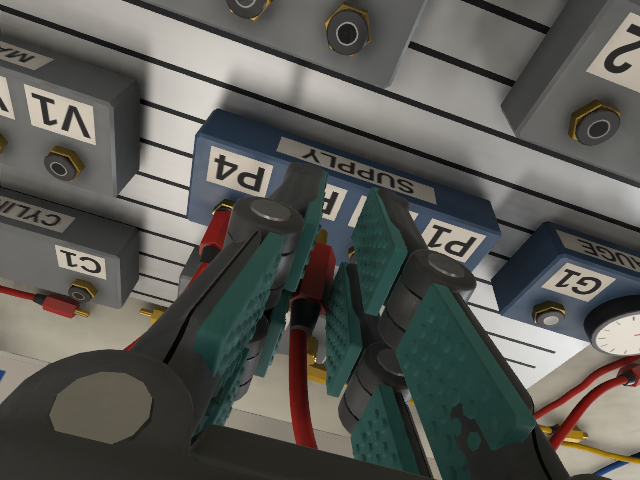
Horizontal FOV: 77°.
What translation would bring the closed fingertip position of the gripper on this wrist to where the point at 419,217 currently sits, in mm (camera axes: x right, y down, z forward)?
(51, -20, 87)

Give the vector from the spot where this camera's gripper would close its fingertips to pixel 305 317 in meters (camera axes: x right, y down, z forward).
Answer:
(-0.007, 0.018, 0.008)

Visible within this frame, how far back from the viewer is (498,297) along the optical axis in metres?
0.267

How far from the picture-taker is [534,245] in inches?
9.72

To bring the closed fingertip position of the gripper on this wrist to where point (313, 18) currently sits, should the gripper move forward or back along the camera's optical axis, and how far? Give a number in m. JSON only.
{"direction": "forward", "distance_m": 0.029}

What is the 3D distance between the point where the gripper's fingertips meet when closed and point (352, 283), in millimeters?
12

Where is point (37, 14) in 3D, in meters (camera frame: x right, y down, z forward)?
(-0.140, -0.111, 0.199)

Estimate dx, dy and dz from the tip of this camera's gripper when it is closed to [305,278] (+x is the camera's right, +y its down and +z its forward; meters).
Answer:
(-0.007, 0.005, 0.015)

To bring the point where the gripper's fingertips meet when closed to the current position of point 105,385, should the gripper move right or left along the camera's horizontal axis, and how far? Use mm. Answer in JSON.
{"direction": "left", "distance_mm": 22}

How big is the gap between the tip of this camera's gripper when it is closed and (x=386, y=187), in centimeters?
9.9

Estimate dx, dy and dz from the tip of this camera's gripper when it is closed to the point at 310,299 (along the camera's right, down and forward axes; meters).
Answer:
(-0.005, 0.012, 0.012)

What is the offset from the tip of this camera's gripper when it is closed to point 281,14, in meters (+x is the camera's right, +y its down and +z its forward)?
(-0.017, -0.097, 0.029)

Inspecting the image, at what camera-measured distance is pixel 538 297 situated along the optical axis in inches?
9.66

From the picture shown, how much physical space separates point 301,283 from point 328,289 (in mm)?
12

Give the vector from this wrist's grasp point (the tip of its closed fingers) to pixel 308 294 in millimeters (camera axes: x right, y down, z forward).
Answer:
(-6, 11, 11)

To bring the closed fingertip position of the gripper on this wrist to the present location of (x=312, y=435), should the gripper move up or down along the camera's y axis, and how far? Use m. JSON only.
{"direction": "down", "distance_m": 0.052}

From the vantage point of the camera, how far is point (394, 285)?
0.106 metres

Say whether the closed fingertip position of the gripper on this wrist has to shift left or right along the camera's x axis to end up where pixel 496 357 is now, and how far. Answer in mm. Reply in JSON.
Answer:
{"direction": "right", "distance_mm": 27}

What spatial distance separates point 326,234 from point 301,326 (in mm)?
45
